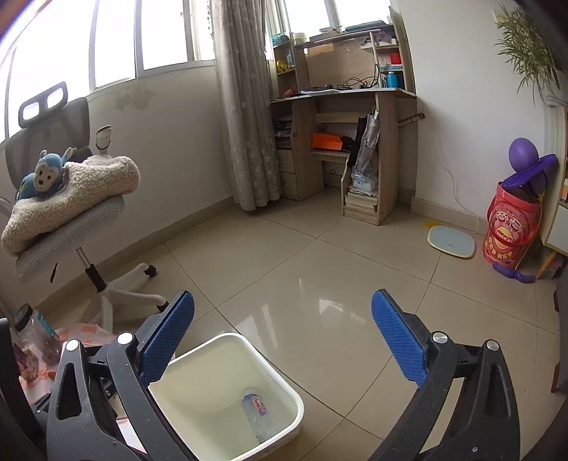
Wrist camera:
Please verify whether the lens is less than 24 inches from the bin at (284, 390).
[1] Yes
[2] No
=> [1]
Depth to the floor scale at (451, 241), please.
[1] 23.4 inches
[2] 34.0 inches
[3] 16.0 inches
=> [2]
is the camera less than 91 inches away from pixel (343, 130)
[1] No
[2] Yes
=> [2]
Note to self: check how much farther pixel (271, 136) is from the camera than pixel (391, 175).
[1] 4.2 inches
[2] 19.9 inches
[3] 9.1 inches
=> [3]
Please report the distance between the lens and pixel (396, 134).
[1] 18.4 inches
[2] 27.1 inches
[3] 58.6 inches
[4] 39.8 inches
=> [4]
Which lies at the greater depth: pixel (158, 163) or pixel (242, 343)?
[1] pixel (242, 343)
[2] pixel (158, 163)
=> [2]
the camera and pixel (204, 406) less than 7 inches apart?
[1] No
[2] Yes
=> [1]
